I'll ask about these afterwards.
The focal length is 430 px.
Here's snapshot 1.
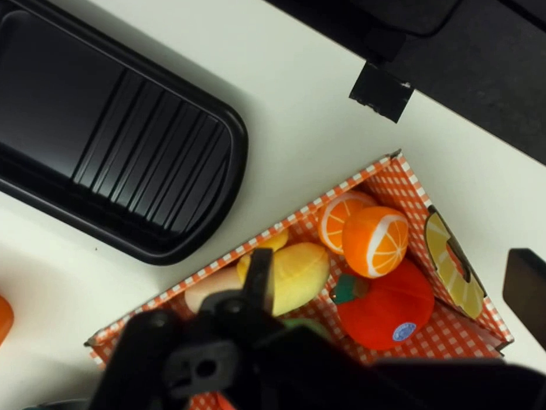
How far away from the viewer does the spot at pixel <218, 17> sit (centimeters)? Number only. 36
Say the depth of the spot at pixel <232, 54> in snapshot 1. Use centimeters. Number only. 36
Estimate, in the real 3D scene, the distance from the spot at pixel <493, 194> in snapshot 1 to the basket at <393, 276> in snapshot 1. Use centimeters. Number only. 14
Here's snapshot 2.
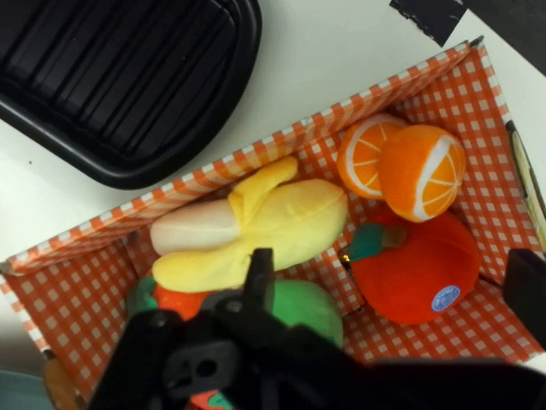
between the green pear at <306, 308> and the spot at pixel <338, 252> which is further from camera spot at pixel <338, 252>
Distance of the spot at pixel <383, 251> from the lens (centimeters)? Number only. 25
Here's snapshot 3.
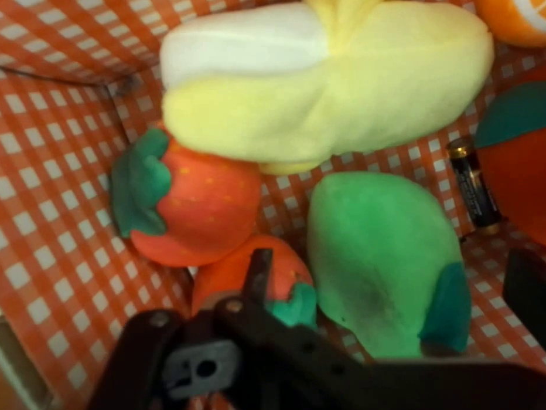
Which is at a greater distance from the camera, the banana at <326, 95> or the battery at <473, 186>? battery
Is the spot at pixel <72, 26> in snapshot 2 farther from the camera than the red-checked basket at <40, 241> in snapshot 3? Yep.
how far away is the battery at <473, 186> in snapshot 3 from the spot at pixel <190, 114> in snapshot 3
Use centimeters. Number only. 13
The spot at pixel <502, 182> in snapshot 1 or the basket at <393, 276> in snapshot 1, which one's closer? basket at <393, 276> in snapshot 1
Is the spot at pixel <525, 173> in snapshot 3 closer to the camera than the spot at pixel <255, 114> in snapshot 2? Yep.
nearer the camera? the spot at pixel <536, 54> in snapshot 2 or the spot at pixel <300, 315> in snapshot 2 spot at pixel <300, 315> in snapshot 2
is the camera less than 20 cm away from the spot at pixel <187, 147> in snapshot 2 Nope.
